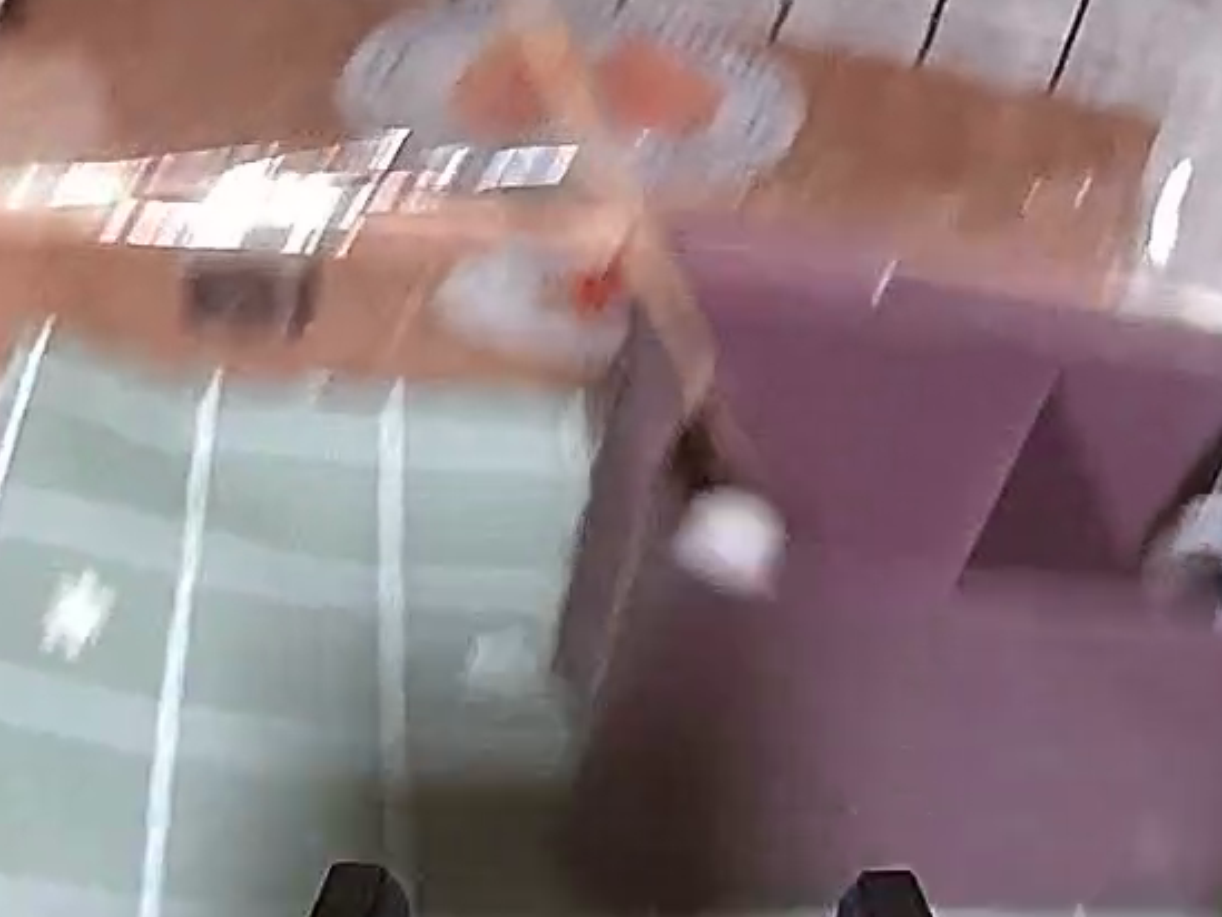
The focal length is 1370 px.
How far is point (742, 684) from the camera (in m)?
0.22
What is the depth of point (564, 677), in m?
0.31
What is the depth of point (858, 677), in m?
0.22
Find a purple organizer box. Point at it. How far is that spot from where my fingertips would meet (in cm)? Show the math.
Where the fingertips would meet: pixel (611, 893), depth ≈ 13.1 cm
Purple organizer box: pixel (960, 686), depth ≈ 22.0 cm
Forward = object depth − fingertip depth = 22.0 − 13.1 = 8.9 cm
Right of the fingertips ≈ 5.7 cm
Down from the fingertips ≈ -1.0 cm
Straight-line distance = √(forward² + right² + down²) = √(8.9² + 5.7² + (-1.0)²) = 10.6 cm
